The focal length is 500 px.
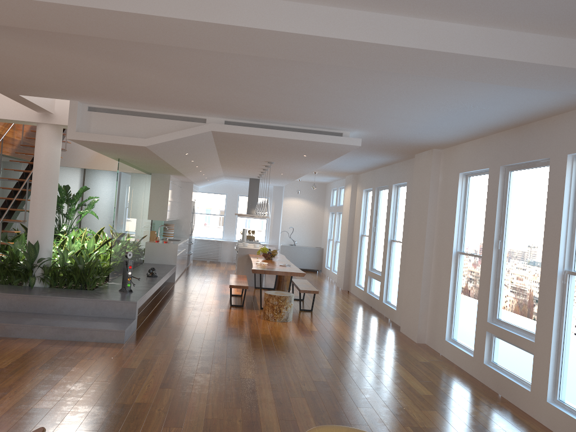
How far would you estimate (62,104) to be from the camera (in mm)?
6736

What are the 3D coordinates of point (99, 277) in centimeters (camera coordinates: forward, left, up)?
(675, 254, -83)

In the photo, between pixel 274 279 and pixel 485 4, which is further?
pixel 274 279

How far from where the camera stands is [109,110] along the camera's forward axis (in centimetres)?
589

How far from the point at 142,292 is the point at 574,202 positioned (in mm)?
5376

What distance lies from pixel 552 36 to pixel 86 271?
19.9ft

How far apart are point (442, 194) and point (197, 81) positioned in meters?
3.88

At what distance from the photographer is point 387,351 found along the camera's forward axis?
6.34 meters

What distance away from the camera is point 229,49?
3.16 meters

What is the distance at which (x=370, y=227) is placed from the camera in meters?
10.2

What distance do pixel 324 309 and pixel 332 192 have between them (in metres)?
6.19

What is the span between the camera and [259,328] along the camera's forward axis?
6.98 meters

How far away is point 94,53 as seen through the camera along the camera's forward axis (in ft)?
12.4

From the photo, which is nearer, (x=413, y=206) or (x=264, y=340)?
(x=264, y=340)

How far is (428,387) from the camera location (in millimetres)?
5042

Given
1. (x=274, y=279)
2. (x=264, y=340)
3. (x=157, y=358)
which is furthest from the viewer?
(x=274, y=279)

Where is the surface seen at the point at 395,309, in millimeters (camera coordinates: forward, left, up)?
(8349, -1793, -1558)

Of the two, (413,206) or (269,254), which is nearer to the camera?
(413,206)

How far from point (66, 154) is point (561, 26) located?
10268mm

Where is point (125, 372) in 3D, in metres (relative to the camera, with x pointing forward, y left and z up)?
(4.71, 1.53, -1.48)

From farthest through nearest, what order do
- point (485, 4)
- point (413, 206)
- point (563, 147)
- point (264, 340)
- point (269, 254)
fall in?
point (269, 254), point (413, 206), point (264, 340), point (563, 147), point (485, 4)

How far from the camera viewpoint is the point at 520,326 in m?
4.87

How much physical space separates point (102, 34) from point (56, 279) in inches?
182
